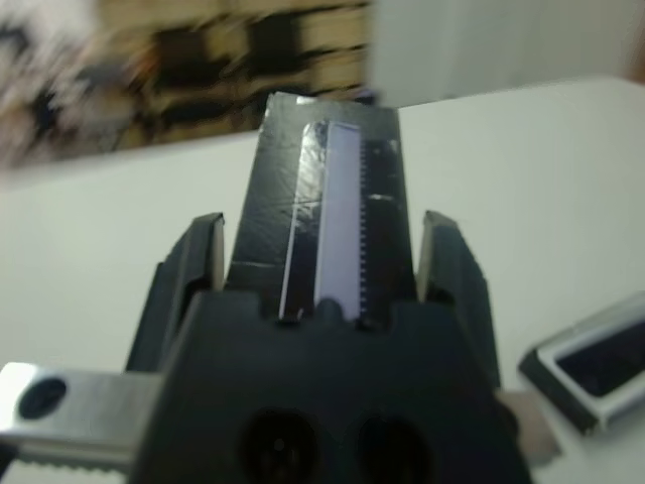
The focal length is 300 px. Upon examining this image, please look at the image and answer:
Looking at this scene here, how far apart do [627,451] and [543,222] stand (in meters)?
0.223

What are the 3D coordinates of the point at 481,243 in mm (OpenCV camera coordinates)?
(172, 0, 294)

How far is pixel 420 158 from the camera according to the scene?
41.7 centimetres

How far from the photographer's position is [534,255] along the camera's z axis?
281mm

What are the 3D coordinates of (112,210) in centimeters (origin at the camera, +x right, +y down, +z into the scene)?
(-21.5, -3.7, 32.7)

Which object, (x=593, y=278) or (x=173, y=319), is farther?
(x=593, y=278)

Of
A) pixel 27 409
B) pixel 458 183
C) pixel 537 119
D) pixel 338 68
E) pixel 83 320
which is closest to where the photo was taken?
pixel 27 409

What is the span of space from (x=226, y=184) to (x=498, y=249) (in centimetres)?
30.7

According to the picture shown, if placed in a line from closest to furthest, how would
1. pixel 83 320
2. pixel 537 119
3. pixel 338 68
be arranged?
pixel 83 320 < pixel 537 119 < pixel 338 68

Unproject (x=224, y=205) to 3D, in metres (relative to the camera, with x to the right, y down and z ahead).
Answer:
(-0.095, -0.044, 0.337)

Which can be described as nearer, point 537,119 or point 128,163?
point 128,163

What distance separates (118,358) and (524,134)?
2.006 ft

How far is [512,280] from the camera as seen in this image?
0.847ft

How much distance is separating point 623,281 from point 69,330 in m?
0.465

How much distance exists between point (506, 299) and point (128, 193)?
40.4 centimetres

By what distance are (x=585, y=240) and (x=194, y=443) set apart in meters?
0.392

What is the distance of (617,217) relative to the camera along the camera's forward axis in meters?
0.323

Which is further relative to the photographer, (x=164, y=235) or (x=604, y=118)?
(x=604, y=118)

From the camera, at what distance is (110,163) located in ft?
1.300

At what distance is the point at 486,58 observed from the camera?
1844mm

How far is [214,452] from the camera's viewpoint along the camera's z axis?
0.039 meters

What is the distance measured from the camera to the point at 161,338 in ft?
0.209

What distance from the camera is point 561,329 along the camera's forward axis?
224 mm
